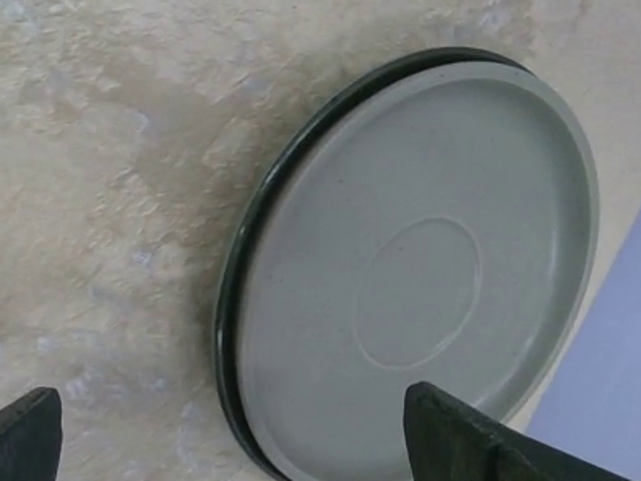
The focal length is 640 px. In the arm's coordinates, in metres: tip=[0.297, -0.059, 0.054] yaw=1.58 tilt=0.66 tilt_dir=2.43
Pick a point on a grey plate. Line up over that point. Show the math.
Grey plate: pixel (424, 247)
Where the gripper would land: (156, 321)
Error right in the image: about 0.090 m
Error up in the image: about 0.012 m
Image right, in the arm's axes = (cos(yaw), sin(yaw)) = (cos(1.58), sin(1.58)) = (-0.009, 1.000)
Image up, in the arm's axes = (-sin(yaw), cos(yaw)) = (-1.000, -0.009)
Move = error right * image right + error up * image up = 0.090 * (-0.009, 1.000) + 0.012 * (-1.000, -0.009) = (-0.013, 0.090) m
Goal = tip + move = (0.297, -0.059) + (-0.013, 0.090) = (0.284, 0.031) m
Length of the move = sqrt((-0.013)^2 + 0.090^2) = 0.091 m
Already lined up (within 0.02 m)? 0.091 >= 0.02, so no
